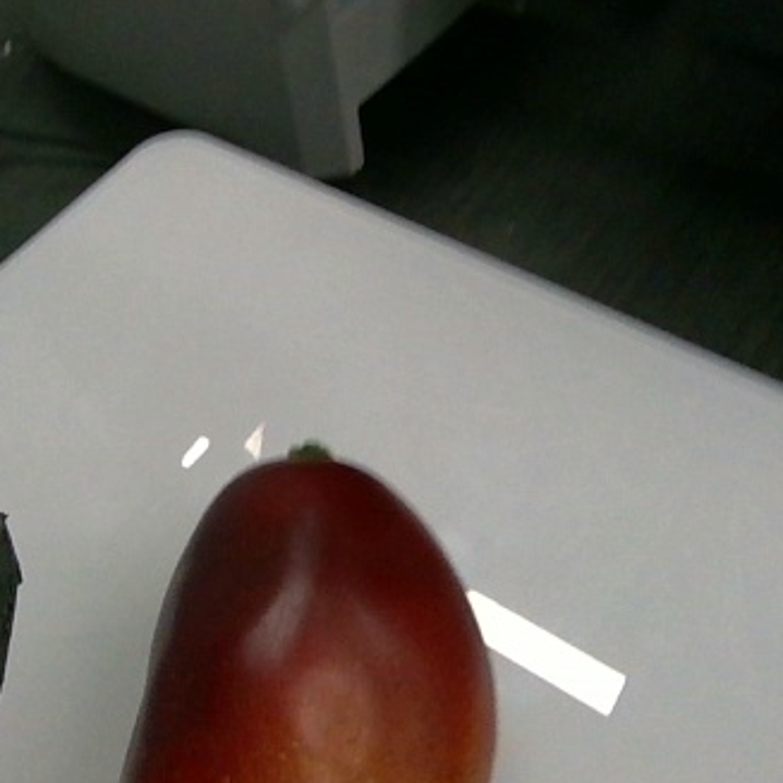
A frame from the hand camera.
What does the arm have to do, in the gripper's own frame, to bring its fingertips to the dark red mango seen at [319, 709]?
0.7 cm to the left, 6.1 cm down, 2.4 cm forward

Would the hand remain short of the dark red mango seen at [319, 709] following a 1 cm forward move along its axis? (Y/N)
Y

